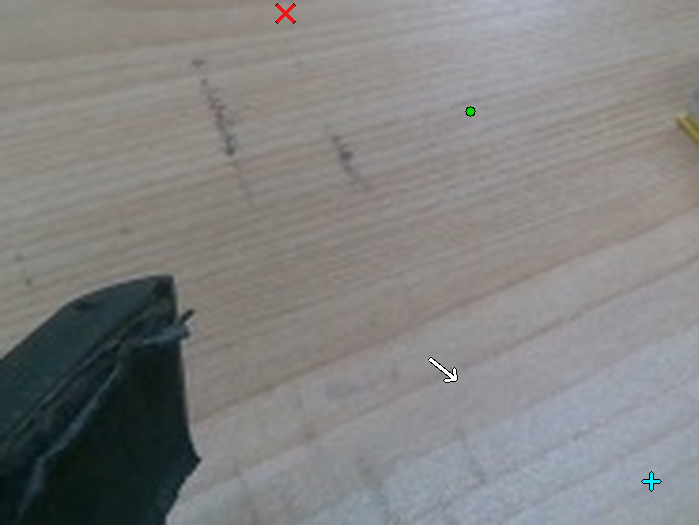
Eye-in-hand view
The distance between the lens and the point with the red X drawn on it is 0.192 m.
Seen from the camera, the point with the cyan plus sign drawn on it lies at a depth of 0.130 m.
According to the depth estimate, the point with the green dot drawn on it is 0.175 m from the camera.
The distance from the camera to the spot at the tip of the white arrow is 0.141 m.
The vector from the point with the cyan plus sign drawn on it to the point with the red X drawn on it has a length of 0.130 m.
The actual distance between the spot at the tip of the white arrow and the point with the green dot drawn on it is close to 0.064 m.
